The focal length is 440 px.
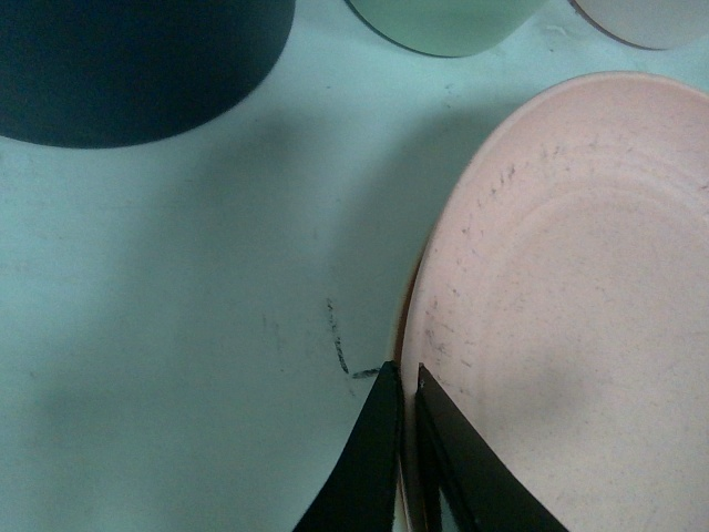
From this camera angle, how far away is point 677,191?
0.579ft

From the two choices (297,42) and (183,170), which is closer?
(183,170)

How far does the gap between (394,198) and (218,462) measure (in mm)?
112

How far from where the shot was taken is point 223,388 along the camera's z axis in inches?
5.47

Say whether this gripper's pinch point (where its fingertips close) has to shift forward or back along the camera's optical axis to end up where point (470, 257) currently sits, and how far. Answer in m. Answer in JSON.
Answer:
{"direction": "forward", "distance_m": 0.035}

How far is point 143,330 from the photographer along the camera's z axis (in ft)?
0.458

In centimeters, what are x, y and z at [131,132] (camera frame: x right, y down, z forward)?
(-7.8, -4.9, 15.3)

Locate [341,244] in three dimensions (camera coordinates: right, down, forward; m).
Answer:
(-0.005, -0.010, 0.165)

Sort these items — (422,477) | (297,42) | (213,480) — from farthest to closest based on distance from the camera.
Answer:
(297,42) > (213,480) > (422,477)

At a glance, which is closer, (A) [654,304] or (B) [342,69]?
(A) [654,304]

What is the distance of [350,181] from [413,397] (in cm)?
10.6

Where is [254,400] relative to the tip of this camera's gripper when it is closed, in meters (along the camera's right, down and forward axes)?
(-0.041, 0.019, 0.038)

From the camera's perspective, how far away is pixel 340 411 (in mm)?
144

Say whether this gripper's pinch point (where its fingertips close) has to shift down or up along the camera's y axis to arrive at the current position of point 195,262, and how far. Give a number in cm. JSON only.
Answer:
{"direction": "up", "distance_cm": 2.5}

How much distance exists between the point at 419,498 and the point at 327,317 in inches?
3.04

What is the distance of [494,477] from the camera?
6.7 cm

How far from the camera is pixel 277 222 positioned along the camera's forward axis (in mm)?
163

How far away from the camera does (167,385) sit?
0.445 ft

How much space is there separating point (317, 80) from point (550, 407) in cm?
15.5

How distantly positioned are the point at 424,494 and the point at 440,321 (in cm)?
5.3

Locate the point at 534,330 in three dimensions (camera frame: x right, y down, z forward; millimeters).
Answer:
(59, 19, 144)

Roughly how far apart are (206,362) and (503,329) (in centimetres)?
9.5

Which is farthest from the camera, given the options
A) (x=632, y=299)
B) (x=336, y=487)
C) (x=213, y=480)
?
(x=632, y=299)

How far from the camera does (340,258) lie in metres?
0.163

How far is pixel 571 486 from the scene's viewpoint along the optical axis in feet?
0.443

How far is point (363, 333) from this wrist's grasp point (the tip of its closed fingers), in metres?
0.053

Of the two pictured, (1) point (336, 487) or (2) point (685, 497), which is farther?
(2) point (685, 497)
